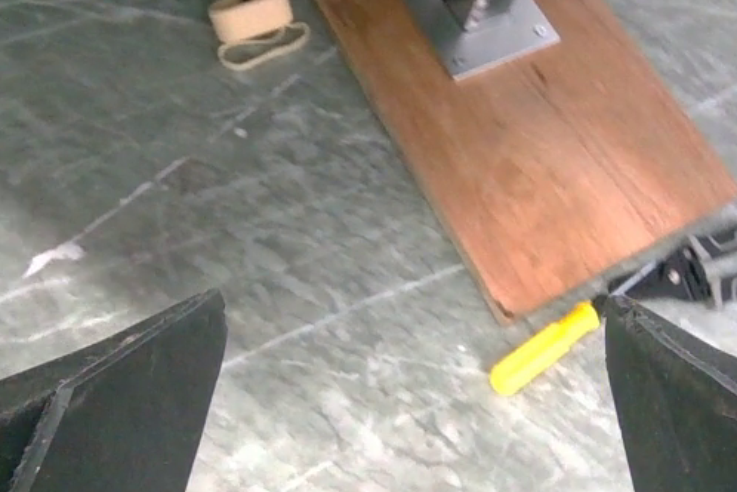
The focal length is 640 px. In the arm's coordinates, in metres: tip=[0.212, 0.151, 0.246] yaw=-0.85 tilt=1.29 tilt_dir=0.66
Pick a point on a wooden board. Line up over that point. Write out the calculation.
Wooden board: at (564, 165)
Going straight down, the gripper lands at: (343, 425)
Gap right in the picture ≈ 0.144 m
Gap up in the picture ≈ 0.181 m
Picture right, in the arm's axes = (cos(yaw), sin(yaw)) = (cos(-0.85), sin(-0.85)) = (0.660, -0.751)
Picture up, in the arm's axes = (-sin(yaw), cos(yaw)) = (0.751, 0.660)
Move = gap right · picture right + gap up · picture up = 0.144 · (0.660, -0.751) + 0.181 · (0.751, 0.660) = (0.231, 0.011) m
New position = tip + move = (0.212, 0.151) + (0.231, 0.011) = (0.443, 0.162) m
Distance to move = √(0.231² + 0.011²) = 0.231 m
Lined up before the move (within 0.02 m)? 0.231 ≥ 0.02, so no
